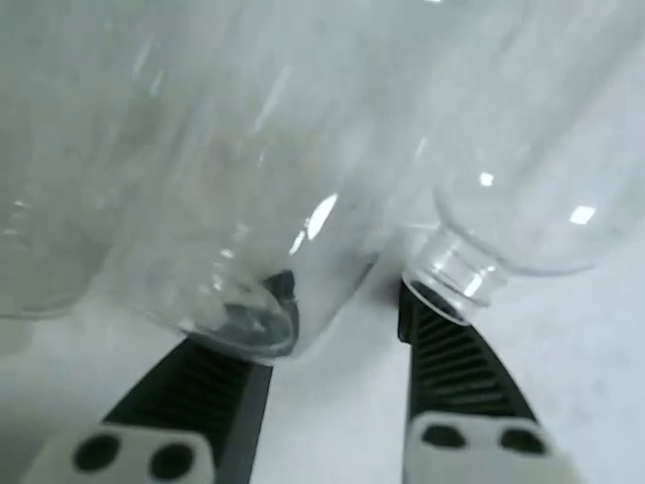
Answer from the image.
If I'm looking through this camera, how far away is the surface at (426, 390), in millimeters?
90mm.
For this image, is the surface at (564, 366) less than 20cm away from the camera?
Yes.
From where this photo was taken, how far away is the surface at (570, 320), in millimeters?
155mm.
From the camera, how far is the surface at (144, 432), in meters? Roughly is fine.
0.08m.
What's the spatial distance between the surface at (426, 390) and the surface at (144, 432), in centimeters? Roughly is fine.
5cm.
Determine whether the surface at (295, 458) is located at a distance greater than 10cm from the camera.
Yes.
